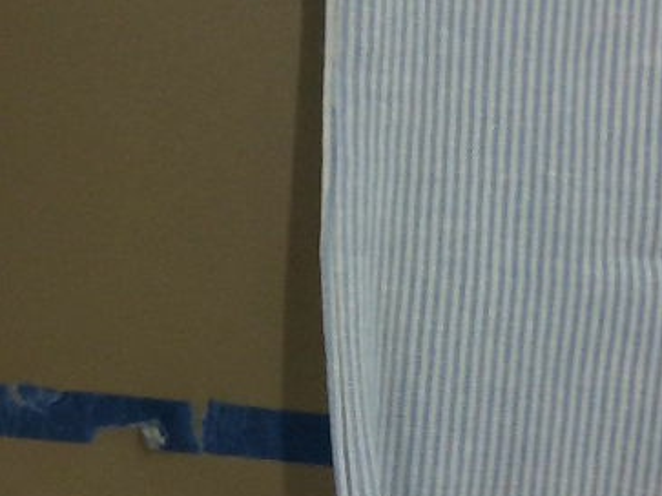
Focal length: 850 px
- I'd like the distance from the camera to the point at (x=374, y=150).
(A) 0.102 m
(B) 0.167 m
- (B) 0.167 m
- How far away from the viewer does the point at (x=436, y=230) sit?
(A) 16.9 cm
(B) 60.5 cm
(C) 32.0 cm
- (A) 16.9 cm
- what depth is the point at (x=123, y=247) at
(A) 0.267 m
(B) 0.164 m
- (B) 0.164 m
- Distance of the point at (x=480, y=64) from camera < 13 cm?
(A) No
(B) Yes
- (A) No
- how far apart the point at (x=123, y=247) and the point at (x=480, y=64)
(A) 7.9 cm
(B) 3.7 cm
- (A) 7.9 cm
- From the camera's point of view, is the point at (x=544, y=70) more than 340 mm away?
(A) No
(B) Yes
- (A) No
